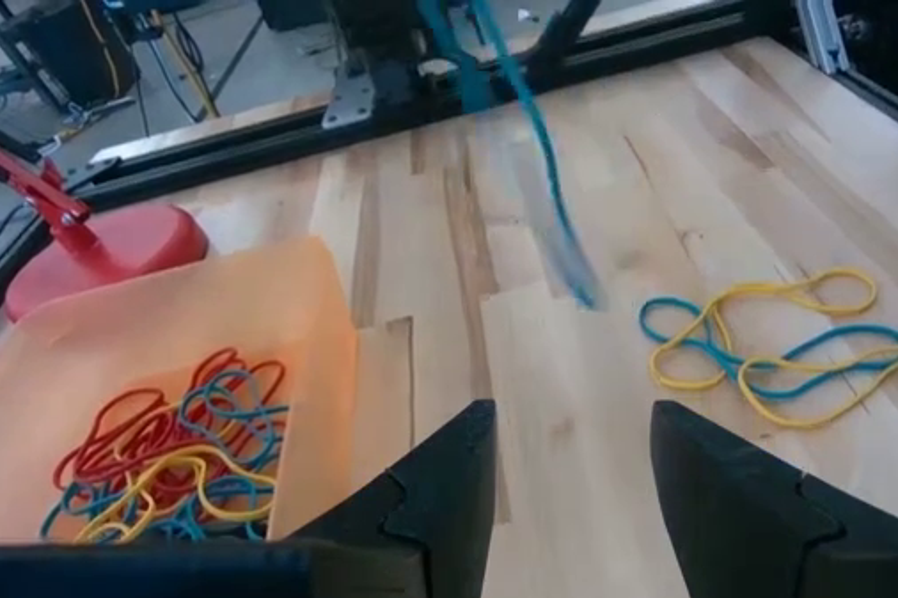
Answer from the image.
| the orange bin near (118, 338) lateral side relative to the gripper | left |
| end effector to the orange bin axial (mm) | 231 |
